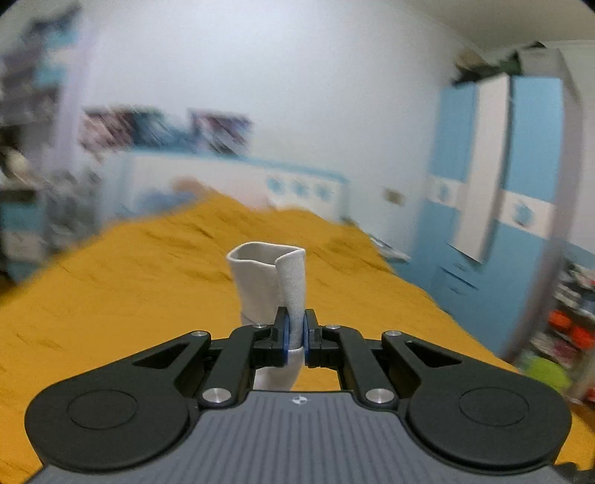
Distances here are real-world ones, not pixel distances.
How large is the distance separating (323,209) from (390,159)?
0.671 meters

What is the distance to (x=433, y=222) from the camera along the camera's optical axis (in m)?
2.011

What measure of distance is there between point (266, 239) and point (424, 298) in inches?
31.20

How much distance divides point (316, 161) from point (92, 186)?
1.516 metres

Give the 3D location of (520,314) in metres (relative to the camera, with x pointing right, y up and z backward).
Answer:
(1.351, -0.405, -1.255)

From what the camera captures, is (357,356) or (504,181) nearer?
(357,356)

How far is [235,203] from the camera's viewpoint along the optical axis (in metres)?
1.461

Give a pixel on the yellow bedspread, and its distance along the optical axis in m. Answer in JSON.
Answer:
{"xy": [112, 298], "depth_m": 0.667}

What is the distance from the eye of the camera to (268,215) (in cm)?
150.9

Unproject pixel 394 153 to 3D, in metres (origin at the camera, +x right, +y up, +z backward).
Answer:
(0.741, 0.734, -1.975)

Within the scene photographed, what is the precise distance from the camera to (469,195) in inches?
65.11

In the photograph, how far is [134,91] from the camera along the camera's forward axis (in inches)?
54.86

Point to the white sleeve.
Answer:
[273,287]

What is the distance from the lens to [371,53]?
1.674 meters

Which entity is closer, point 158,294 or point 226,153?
point 158,294

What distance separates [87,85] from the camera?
125.5cm

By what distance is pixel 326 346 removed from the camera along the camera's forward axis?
102 millimetres

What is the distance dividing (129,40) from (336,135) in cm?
168.8

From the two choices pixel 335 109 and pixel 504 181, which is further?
pixel 335 109
